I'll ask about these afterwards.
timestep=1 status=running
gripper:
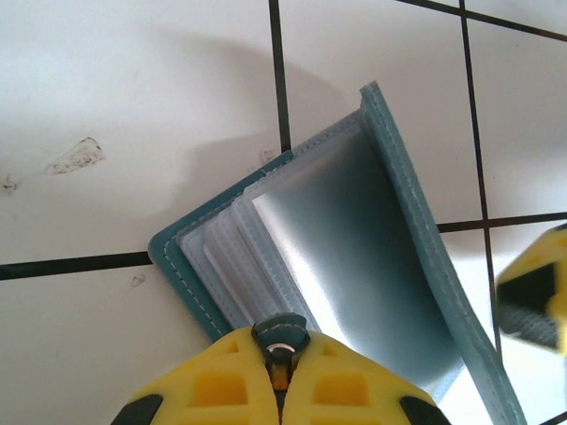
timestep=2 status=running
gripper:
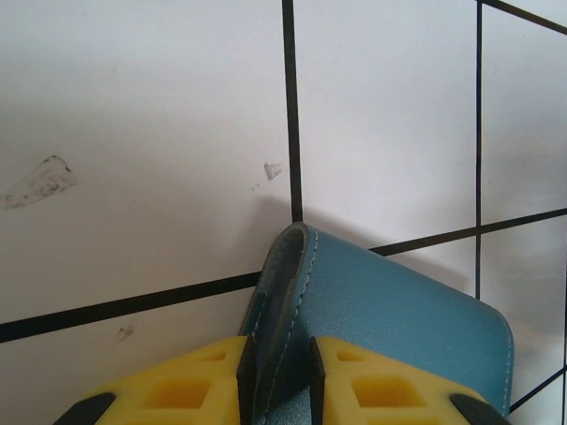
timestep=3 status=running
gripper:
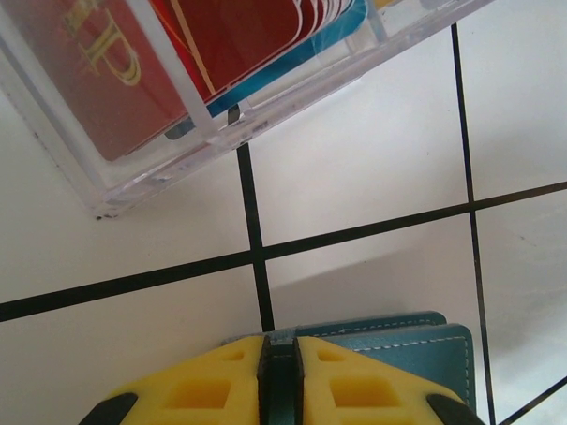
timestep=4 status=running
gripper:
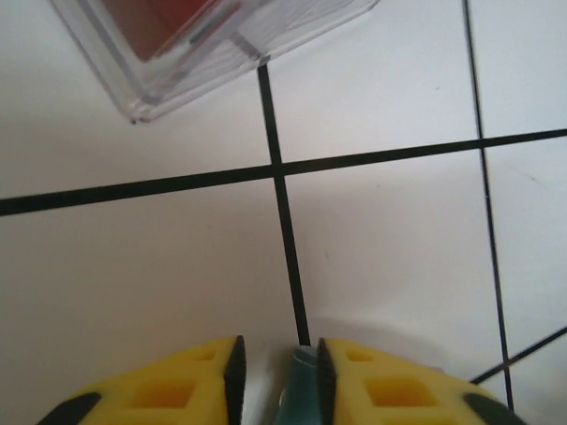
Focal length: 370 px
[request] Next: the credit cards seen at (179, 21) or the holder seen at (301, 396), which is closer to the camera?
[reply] the credit cards
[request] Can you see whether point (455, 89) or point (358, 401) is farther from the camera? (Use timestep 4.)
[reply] point (455, 89)
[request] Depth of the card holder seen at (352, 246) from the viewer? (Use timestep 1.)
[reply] 12.9 centimeters
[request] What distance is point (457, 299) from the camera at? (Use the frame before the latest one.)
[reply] 15.1 centimeters
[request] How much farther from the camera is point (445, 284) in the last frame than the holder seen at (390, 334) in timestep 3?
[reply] 4.7 centimeters
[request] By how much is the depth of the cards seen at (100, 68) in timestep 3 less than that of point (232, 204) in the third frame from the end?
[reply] 3.3 centimeters
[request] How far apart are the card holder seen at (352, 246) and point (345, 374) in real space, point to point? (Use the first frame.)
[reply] 6.3 centimeters
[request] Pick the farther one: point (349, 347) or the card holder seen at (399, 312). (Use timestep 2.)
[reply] the card holder seen at (399, 312)
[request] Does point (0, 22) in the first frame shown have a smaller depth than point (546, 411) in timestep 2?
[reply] yes
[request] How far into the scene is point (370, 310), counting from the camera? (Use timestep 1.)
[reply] 13.0 centimeters
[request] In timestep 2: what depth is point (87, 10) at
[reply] 7.8 centimeters
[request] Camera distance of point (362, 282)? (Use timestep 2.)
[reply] 10.3 centimeters
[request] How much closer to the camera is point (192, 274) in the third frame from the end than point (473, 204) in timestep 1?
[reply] 7.5 centimeters
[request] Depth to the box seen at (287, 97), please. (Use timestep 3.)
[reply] 11.2 centimeters
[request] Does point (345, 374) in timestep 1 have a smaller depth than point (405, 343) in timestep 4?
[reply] yes
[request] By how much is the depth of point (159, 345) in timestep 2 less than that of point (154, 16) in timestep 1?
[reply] 2.3 centimeters
